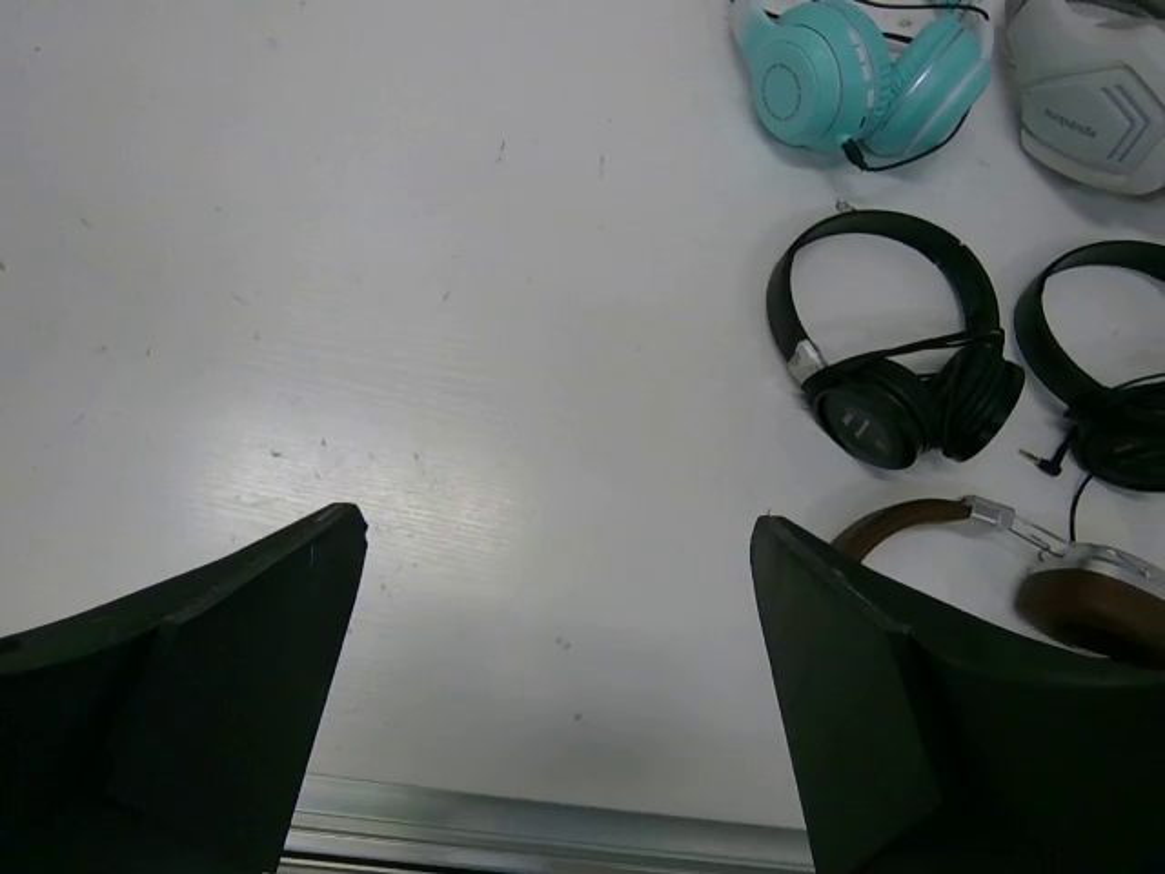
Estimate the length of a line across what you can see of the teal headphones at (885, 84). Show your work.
Actual size: about 14.0 cm
Edge pixels: (752, 84), (987, 84)
Size in the image = 987 - 752 = 235 px
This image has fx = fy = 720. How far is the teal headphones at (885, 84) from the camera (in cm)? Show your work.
Distance from the camera = focal length * actual size / size in the image = 720 * 14.0 / 235 = 42.9 cm
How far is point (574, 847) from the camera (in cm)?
38.3
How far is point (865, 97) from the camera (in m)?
0.42
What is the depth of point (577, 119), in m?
0.46
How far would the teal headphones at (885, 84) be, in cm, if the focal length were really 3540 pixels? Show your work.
Distance from the camera = focal length * actual size / size in the image = 3540 * 14.0 / 235 = 210.9 cm
